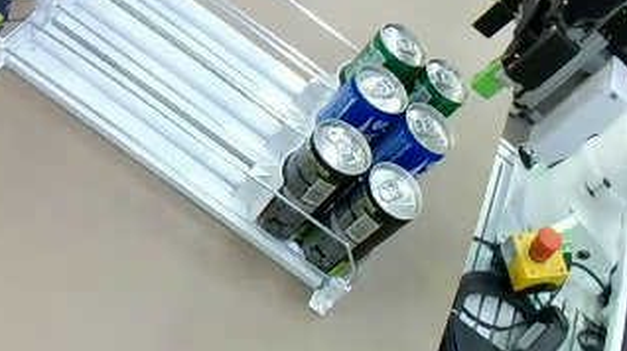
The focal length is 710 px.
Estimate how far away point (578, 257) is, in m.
1.002
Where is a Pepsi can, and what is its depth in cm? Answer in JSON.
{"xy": [371, 99], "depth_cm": 56.8}
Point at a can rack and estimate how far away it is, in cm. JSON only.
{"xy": [139, 50], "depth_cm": 67.2}
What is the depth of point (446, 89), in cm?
61.8
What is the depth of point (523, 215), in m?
1.027
